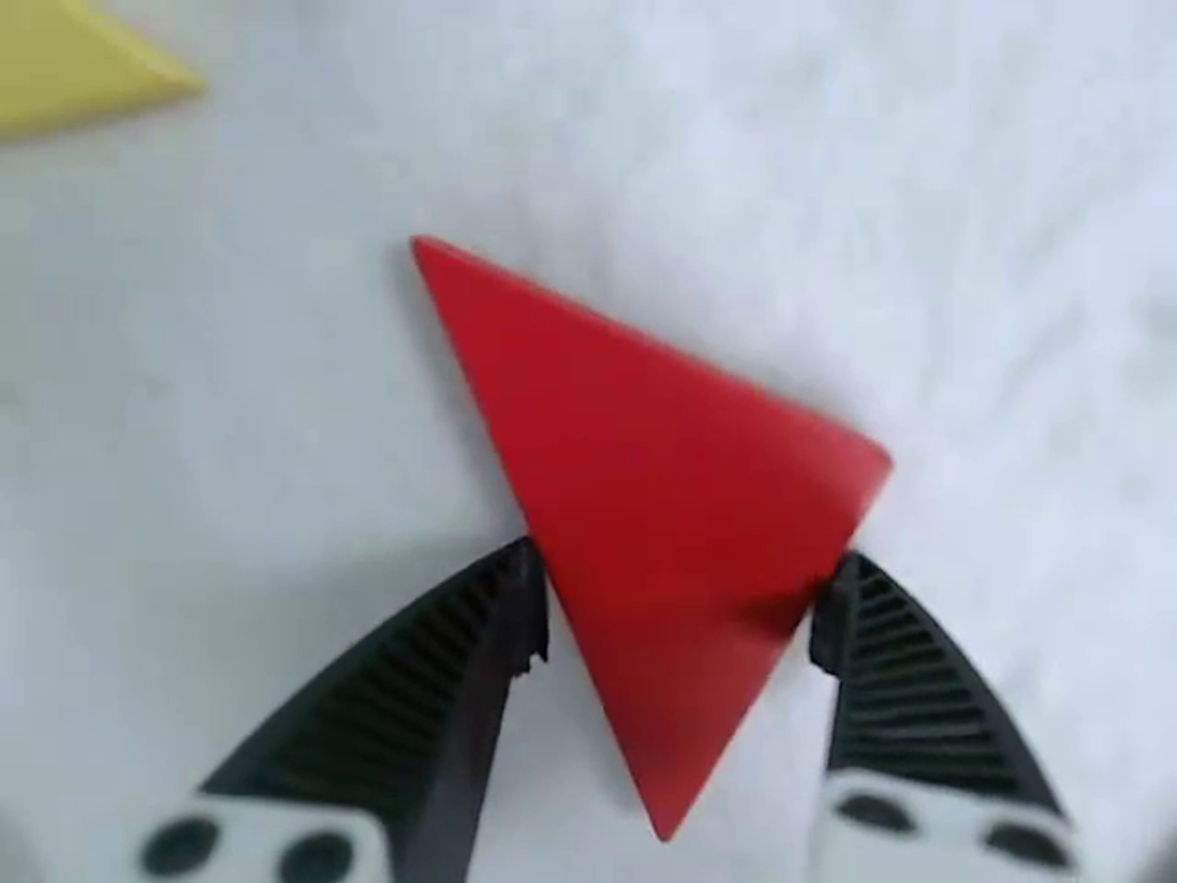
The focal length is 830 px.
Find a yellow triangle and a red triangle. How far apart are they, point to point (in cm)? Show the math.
Yellow triangle: pixel (70, 65), depth ≈ 10.5 cm
Red triangle: pixel (688, 501), depth ≈ 11.6 cm
Gap in the image plane ≈ 9.8 cm
Depth gap = 11.6 - 10.5 = 1.1 cm
Total distance = sqrt(gap in the image plane^2 + depth gap^2) = sqrt(9.8^2 + 1.1^2) = 9.9 cm
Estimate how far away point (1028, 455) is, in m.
0.12
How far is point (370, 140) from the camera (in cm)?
10.9
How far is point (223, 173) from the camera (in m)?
0.11
